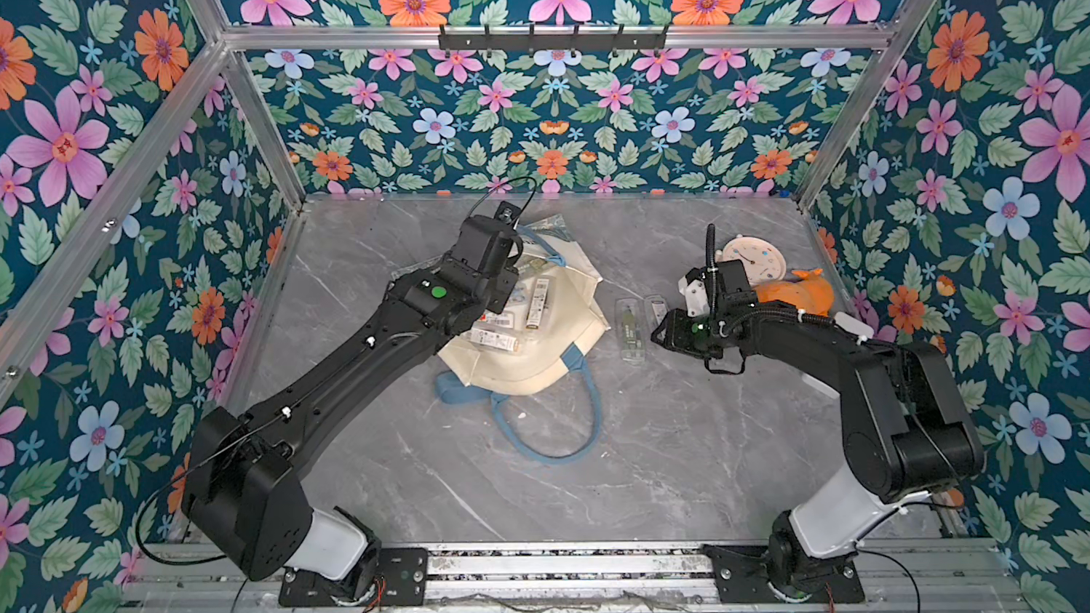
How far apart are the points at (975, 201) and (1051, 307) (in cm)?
18.1
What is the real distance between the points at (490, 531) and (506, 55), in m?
0.81
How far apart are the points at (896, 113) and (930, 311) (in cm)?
36.0
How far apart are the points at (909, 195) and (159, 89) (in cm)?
126.0
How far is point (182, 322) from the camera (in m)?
0.89
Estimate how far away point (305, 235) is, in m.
1.19
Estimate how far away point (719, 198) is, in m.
1.26
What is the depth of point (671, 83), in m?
1.05
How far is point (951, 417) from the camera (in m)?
0.48
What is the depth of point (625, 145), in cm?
116.2
